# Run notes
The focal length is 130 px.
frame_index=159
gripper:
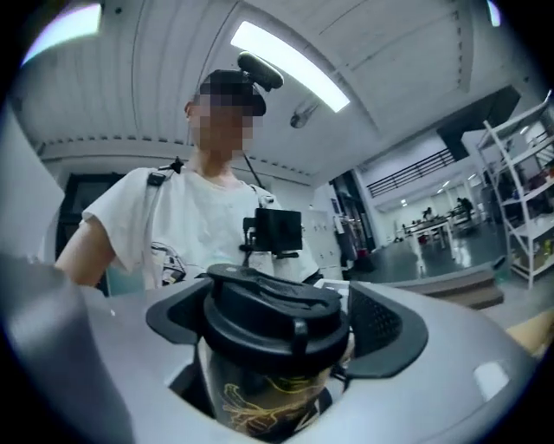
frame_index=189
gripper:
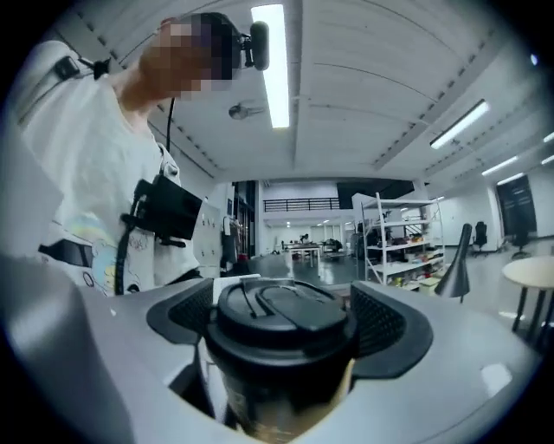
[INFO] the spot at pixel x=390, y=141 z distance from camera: 1.7 metres
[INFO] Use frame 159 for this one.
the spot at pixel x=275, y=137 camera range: 1.8 metres
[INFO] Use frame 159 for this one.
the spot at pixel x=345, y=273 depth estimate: 2.7 metres
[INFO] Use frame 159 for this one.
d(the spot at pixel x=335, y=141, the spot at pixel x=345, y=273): 2.8 metres
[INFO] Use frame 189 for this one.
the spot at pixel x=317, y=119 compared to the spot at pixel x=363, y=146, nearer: The spot at pixel x=317, y=119
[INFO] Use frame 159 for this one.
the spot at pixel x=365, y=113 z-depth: 1.4 metres
